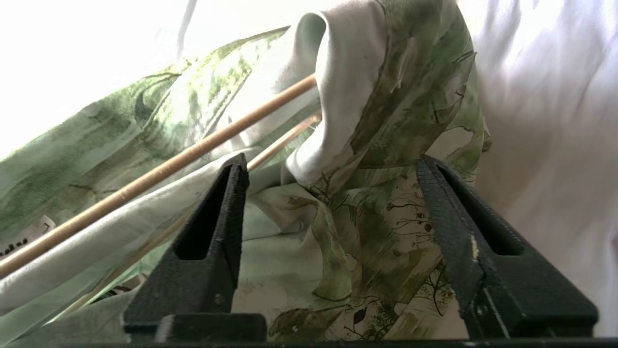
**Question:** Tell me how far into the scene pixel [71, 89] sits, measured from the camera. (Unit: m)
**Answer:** 0.429 meters.

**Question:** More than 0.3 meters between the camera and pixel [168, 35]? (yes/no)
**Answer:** Yes.

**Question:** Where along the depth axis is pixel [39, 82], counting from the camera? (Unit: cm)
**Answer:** 44.3 centimeters.

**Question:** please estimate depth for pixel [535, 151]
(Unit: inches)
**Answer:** 10.7 inches.

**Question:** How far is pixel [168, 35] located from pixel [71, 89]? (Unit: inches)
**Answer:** 7.2 inches.

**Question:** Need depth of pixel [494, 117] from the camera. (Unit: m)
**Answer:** 0.278 meters.

